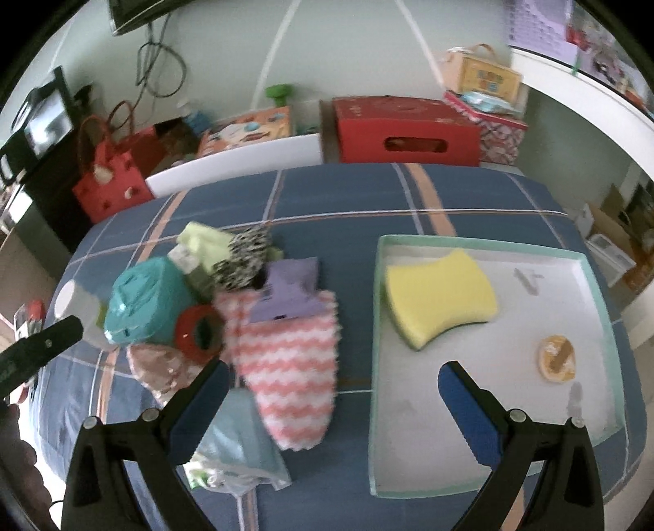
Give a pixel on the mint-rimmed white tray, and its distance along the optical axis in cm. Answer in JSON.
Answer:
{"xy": [376, 368], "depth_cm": 17.7}

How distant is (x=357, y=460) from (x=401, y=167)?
42.1 centimetres

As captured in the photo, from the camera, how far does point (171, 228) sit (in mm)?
344

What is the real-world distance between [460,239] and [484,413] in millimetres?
210

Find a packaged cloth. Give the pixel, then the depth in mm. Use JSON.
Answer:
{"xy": [233, 454], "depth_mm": 147}

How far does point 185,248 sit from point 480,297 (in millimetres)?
289

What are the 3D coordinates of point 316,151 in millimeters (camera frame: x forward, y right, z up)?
(427, -29, 260)

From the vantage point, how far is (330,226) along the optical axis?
30.6 cm

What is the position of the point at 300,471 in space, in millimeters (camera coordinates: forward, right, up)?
(161, -25, -147)

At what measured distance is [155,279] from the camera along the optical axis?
0.578 ft

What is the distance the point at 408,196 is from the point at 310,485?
36.2cm

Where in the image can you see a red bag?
(110, 180)

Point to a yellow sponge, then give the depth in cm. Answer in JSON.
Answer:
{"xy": [440, 298], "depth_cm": 19.9}

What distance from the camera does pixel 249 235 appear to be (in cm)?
26.4

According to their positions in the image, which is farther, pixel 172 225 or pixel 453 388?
pixel 172 225

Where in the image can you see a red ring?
[198, 333]

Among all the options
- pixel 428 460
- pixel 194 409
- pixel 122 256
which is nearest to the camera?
pixel 194 409

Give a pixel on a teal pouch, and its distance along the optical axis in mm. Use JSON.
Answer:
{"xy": [145, 300], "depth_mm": 166}

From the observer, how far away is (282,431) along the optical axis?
0.156 meters

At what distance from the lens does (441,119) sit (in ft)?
1.422

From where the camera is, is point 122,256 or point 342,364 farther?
point 122,256

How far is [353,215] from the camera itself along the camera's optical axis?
1.027 ft

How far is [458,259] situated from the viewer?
0.719 ft
